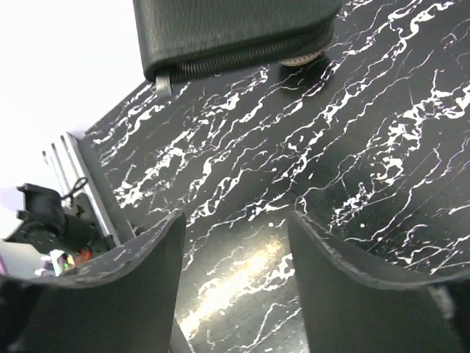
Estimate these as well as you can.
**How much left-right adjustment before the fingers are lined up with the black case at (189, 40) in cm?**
left by 2.0

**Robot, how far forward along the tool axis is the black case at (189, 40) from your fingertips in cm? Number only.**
5.3

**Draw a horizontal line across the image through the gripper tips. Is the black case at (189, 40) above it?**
yes

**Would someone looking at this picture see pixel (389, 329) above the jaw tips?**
no

